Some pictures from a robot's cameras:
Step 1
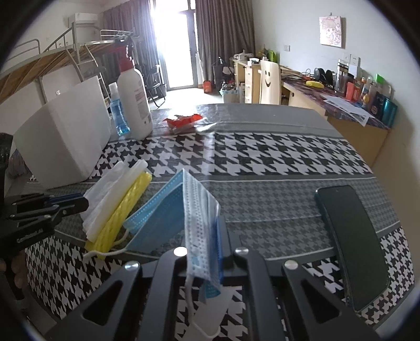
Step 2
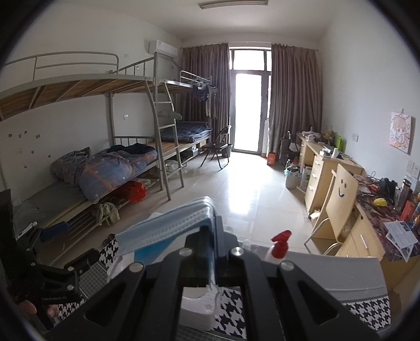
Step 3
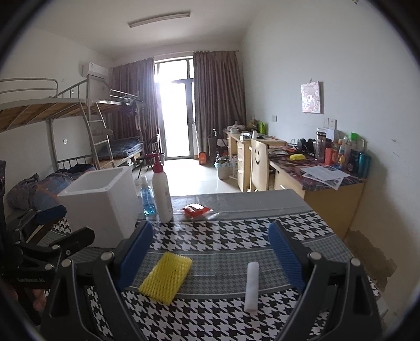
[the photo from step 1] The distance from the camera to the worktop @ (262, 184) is 20.1 cm.
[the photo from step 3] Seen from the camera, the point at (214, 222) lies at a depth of 43.9 cm.
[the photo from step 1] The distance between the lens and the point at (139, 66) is 256.3 cm.
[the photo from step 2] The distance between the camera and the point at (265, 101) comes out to 320.5 cm.
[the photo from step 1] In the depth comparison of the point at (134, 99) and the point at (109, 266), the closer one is the point at (109, 266).
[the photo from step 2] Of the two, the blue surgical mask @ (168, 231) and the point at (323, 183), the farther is the point at (323, 183).
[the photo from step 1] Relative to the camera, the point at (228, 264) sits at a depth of 7.0 cm.
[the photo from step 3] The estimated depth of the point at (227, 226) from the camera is 41.7 cm.
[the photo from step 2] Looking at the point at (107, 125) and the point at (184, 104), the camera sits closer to the point at (107, 125).
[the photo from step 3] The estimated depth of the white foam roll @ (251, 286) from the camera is 23.3 cm.
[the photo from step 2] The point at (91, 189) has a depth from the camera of 103.3 cm.
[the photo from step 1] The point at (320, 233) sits 14.2 cm from the camera.
